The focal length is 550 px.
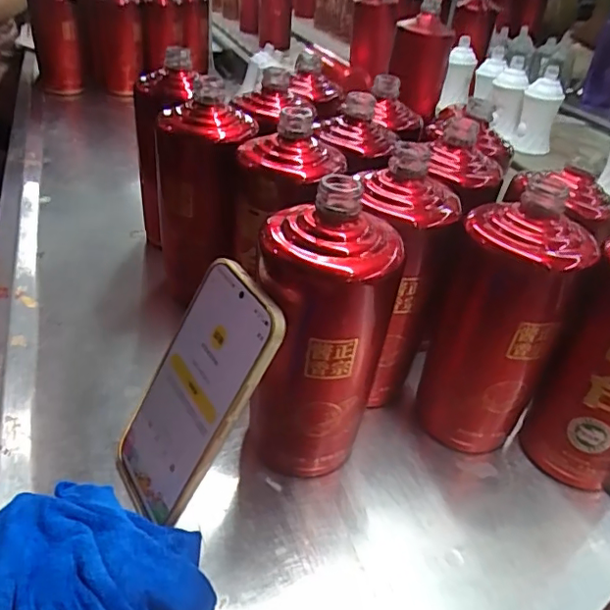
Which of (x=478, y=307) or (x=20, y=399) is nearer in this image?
(x=478, y=307)

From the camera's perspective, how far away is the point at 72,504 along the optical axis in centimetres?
31.1

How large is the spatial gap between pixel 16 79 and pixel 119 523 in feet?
3.572

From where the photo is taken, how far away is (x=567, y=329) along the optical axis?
0.353 m

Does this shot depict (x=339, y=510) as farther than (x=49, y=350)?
No

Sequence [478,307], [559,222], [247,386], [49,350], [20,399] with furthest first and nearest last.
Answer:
[49,350], [20,399], [478,307], [559,222], [247,386]

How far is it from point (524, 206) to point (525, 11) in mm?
1221

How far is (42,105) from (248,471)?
77.9 centimetres

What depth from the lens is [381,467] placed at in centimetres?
39.4

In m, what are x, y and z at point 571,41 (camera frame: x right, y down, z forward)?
(0.519, -0.514, 1.081)

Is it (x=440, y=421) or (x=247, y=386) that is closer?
(x=247, y=386)

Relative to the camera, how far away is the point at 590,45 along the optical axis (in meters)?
1.095

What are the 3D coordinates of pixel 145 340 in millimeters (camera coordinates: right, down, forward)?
(-136, 31, 473)

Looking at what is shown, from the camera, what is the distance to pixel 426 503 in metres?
0.372

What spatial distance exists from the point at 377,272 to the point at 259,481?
0.176m

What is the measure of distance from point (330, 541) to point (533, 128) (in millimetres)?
644

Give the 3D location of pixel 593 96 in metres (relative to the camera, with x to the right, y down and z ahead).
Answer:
(0.549, -0.396, 1.054)

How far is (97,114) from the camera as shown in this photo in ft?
2.868

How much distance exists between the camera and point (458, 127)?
412mm

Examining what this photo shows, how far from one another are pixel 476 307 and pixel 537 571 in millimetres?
165

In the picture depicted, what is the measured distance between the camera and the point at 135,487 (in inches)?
13.94

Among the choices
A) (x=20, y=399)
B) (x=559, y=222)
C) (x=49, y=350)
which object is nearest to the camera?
(x=559, y=222)

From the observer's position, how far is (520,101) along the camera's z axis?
2.572 feet
